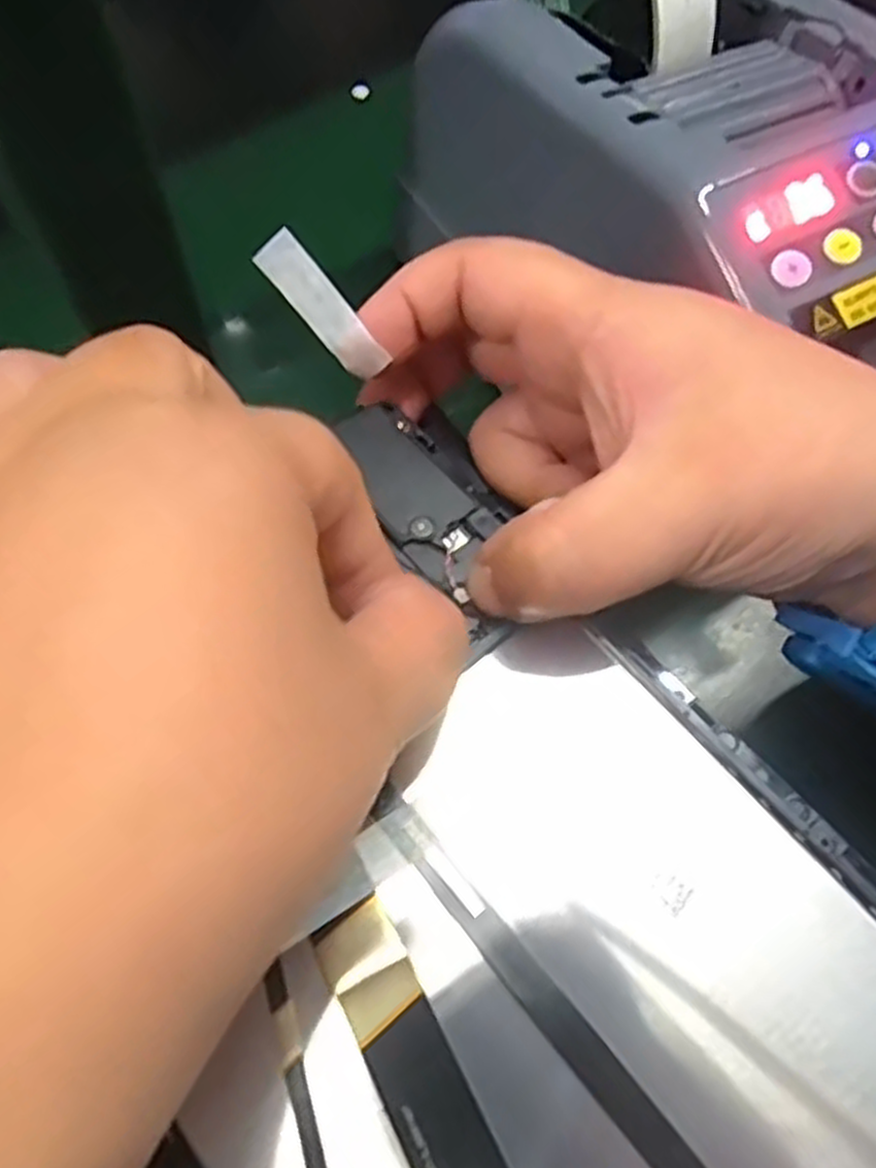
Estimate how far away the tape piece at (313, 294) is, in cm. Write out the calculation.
Edge pixels: (267, 241), (379, 374)
True span ~ 3.9 cm
Span in the image = sqrt((379 - 267)**2 + (374 - 241)**2) = 174 px
Focal length ~ 810 px
Distance from the camera = focal length * true span / span in the image = 810 * 3.9 / 174 = 18.2 cm
